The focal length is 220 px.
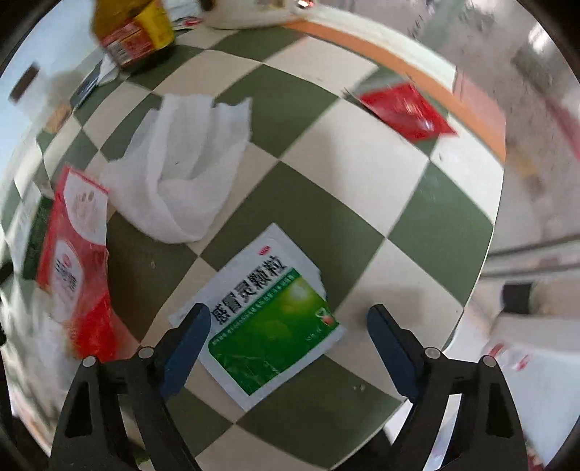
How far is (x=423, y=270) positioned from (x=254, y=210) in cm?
10.4

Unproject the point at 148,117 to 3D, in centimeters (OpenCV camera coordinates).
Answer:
(-11.2, -10.3, 13.0)

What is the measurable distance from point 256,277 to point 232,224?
32 mm

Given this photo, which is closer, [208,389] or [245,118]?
[208,389]

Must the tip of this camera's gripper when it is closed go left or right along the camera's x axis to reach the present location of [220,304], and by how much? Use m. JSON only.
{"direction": "left", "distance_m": 0.037}

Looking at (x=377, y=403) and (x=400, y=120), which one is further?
(x=400, y=120)

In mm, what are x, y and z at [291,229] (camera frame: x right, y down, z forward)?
(2, -9, 118)

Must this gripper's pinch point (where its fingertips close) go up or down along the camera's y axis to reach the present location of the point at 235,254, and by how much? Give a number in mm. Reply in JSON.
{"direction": "up", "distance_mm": 32}

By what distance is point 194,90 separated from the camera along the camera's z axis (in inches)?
5.33

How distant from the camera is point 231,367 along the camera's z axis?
0.105 m

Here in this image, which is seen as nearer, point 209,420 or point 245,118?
point 209,420

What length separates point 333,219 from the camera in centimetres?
11.8

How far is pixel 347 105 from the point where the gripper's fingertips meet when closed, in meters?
0.141

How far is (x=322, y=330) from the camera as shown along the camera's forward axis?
0.109 meters

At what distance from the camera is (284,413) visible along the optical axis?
10.2cm

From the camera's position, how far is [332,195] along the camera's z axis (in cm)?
12.0

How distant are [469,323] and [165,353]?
1315mm

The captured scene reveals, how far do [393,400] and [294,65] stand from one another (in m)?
0.254

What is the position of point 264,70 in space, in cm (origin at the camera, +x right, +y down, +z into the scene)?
(-2.0, -14.2, 13.7)

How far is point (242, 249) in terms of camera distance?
0.116 m

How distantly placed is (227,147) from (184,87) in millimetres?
89

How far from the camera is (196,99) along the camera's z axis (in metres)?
0.133

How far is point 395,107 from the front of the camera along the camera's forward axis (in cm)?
13.0

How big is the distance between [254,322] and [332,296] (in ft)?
0.139

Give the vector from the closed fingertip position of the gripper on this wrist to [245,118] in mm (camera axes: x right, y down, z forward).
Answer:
(-30, -122, 0)
